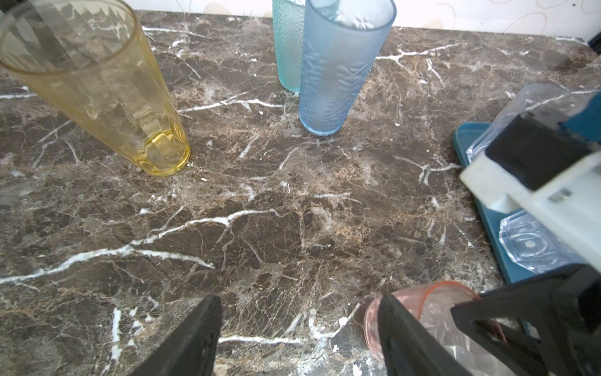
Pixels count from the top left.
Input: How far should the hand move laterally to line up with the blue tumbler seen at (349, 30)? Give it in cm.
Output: right: 4.2 cm
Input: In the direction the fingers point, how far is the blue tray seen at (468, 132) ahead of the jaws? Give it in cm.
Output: roughly 26.2 cm
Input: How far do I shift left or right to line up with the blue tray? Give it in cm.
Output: right: 26.2 cm
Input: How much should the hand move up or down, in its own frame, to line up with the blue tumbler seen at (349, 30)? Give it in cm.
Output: up: 11.7 cm
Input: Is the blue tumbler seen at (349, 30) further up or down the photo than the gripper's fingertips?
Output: up
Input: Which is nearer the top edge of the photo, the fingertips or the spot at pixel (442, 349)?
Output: the fingertips
